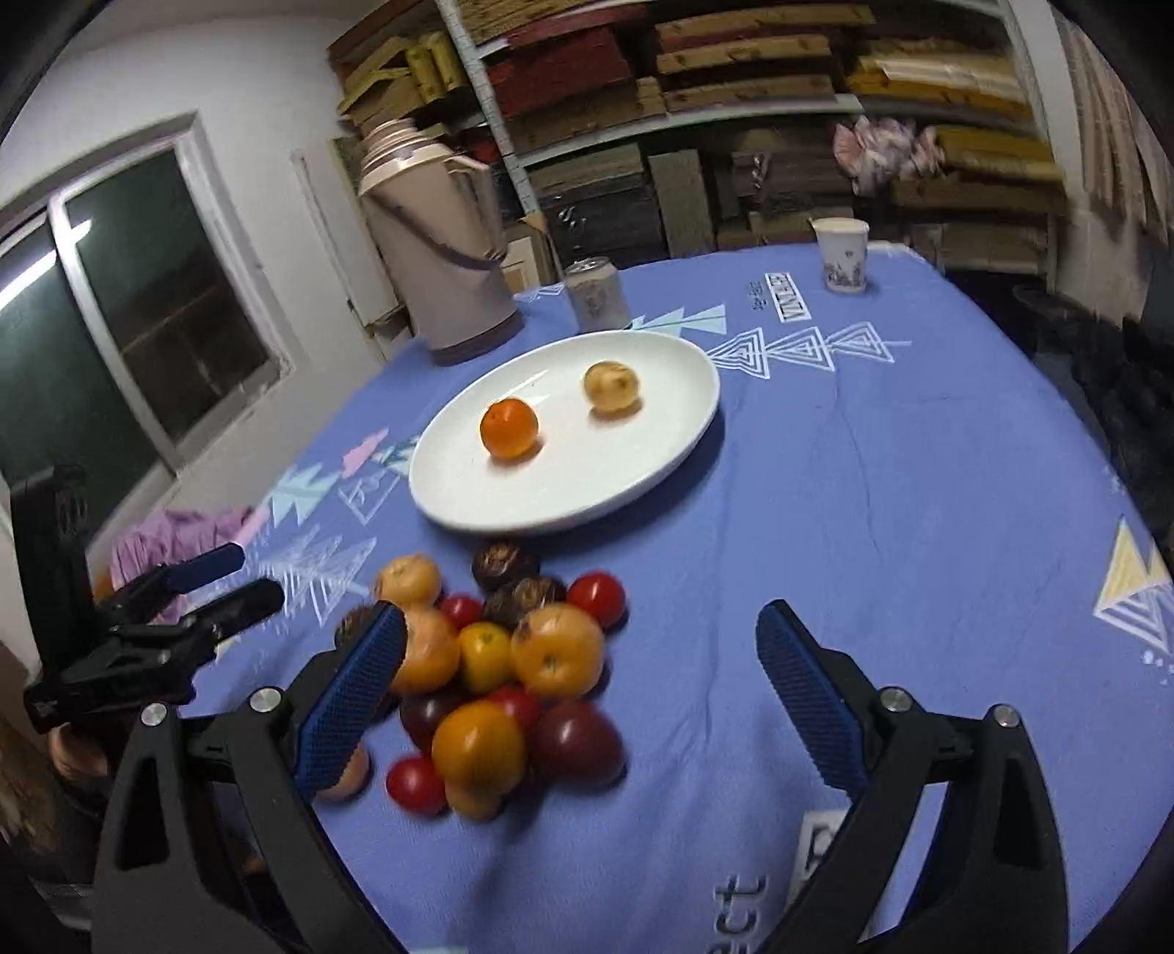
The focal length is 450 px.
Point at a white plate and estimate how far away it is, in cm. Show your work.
Location: (593, 465)
Edges: (414, 498), (715, 370)
Apparent size = √((715 - 414)² + (498 - 370)²) = 327 px
Physical size ≈ 24.6 cm
Distance = focal length · physical size / apparent size = 450 · 24.6 / 327 = 33.9 cm
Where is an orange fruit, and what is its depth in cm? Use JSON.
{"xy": [556, 647], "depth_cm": 18.8}
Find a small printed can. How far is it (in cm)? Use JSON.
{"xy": [593, 279], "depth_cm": 47.5}
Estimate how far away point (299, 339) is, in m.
1.297
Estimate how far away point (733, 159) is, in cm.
107.1
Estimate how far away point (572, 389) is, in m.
0.426
